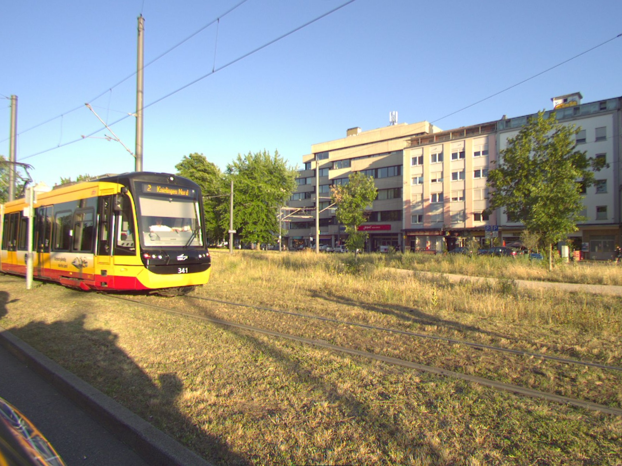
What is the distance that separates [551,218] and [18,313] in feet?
60.7

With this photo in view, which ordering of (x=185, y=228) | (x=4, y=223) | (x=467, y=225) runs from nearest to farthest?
(x=185, y=228) < (x=4, y=223) < (x=467, y=225)

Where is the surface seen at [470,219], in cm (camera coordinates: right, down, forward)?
(2228, -181, 5315)

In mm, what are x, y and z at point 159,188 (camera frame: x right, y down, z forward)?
(-4251, -1215, 11116)

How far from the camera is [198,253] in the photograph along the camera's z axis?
1148 centimetres

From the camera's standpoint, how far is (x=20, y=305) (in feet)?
30.4

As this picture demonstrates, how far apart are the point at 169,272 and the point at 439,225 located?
51168mm

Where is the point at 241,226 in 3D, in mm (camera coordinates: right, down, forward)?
(-12356, -1200, 69688)

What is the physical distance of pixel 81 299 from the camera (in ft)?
33.7

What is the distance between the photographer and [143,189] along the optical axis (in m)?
10.9

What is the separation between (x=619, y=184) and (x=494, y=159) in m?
14.2

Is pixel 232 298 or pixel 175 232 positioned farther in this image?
pixel 175 232

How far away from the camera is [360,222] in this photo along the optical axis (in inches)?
698

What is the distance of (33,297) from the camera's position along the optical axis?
35.1 feet

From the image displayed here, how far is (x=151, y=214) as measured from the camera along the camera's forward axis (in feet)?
36.1

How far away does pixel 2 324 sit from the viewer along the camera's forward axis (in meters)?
6.78

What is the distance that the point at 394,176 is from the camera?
226 ft

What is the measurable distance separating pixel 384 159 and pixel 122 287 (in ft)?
210

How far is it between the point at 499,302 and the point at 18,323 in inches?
396

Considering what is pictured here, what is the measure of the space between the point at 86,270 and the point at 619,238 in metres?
50.5

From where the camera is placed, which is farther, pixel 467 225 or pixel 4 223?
pixel 467 225

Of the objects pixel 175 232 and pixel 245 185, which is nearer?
pixel 175 232

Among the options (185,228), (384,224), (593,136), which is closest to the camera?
(185,228)
